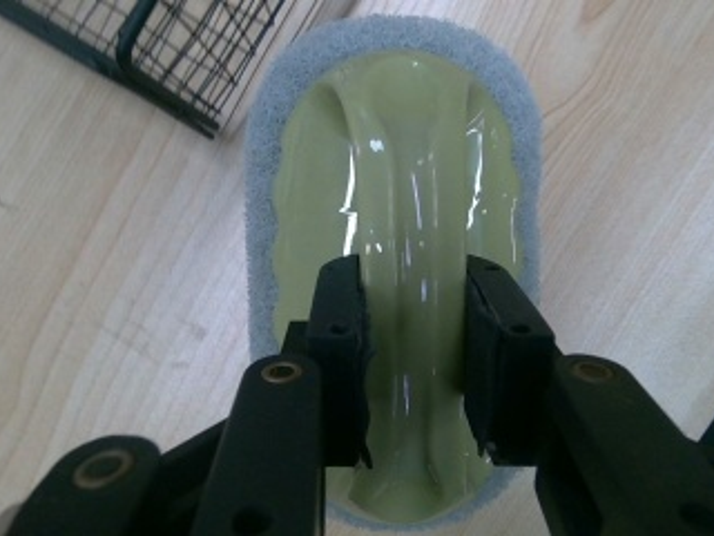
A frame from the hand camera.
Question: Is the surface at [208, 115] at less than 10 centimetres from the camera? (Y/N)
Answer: N

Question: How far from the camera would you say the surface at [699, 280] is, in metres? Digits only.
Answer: 0.189

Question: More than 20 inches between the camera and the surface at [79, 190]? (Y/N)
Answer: N

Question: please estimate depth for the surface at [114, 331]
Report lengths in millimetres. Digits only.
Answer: 203

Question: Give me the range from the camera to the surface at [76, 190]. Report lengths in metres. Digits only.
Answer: 0.200

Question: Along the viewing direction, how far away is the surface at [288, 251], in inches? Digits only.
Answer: 4.0

